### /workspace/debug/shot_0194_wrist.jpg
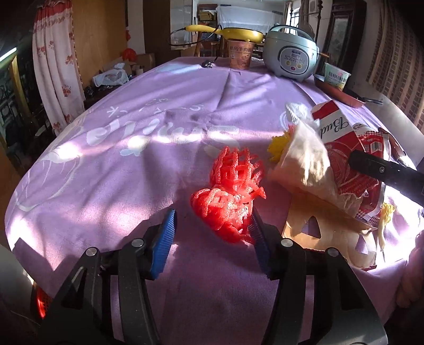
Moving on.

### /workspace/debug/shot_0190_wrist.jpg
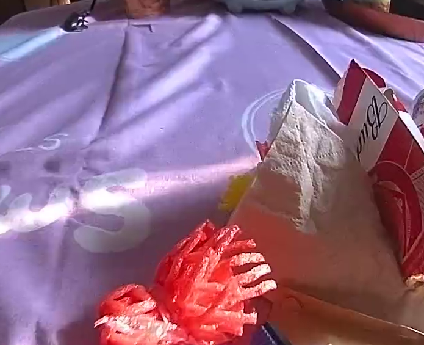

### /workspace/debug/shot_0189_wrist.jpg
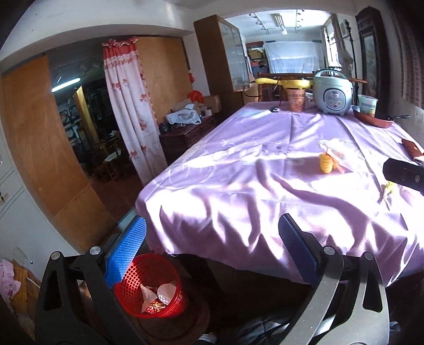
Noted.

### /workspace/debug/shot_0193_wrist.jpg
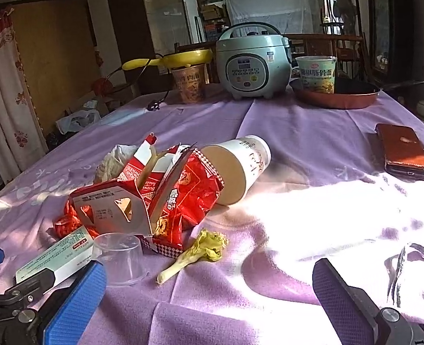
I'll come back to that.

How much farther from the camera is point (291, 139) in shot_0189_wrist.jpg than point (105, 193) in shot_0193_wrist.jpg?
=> 0.217 m
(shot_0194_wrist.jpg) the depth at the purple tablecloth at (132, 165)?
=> 0.168 m
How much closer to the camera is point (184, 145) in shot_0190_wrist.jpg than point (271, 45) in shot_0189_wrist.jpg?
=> 3.402 m
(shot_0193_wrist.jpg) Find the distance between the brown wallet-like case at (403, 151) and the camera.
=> 0.288 m
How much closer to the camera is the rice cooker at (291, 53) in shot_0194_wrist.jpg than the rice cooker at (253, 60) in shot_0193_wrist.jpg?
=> 0.204 m
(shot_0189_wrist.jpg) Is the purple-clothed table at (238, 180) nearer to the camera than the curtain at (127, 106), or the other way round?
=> the purple-clothed table
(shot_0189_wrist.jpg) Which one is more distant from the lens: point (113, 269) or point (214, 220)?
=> point (214, 220)
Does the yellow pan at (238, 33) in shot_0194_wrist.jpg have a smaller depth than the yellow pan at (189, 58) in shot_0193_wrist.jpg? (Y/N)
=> Y
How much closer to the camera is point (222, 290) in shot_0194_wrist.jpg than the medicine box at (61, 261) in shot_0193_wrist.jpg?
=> 0.116 m
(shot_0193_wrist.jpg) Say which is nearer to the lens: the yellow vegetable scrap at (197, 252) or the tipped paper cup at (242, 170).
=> the yellow vegetable scrap
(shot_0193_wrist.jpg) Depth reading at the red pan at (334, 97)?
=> 0.511 m
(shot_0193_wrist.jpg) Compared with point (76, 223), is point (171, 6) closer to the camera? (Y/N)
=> N
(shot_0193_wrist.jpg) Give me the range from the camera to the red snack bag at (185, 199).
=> 0.252 m
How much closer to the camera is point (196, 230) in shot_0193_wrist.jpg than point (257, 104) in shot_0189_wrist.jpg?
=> 0.651 m
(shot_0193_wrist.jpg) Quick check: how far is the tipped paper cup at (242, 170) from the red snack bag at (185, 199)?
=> 0.065 m
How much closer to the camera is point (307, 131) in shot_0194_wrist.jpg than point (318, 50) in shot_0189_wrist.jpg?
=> 2.893 m
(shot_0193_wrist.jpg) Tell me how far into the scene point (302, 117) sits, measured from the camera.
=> 0.507 m
